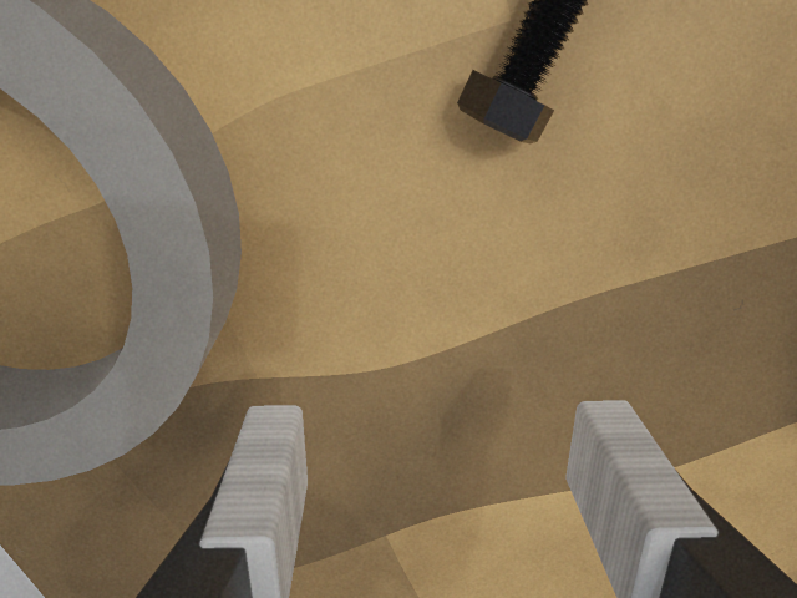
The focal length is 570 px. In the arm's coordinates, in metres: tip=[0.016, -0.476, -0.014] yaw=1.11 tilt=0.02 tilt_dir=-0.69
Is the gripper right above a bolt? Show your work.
Bolt: pixel (514, 87)
Spot straight below the gripper: (423, 335)
Gap right in the picture: about 0.014 m
Gap up in the picture: about 0.059 m
Picture right, in the arm's axes = (cos(yaw), sin(yaw)) = (cos(1.11), sin(1.11)) = (0.445, 0.896)
Picture up, in the arm's axes = (-sin(yaw), cos(yaw)) = (-0.896, 0.445)
Move = gap right * picture right + gap up * picture up = 0.014 * (0.445, 0.896) + 0.059 * (-0.896, 0.445) = (-0.047, 0.039) m
New position = tip + move = (0.016, -0.476) + (-0.047, 0.039) = (-0.031, -0.437) m
Distance to move = sqrt((-0.047)^2 + 0.039^2) = 0.061 m
Lined up (within 0.02 m)? 0.061 >= 0.02, so no
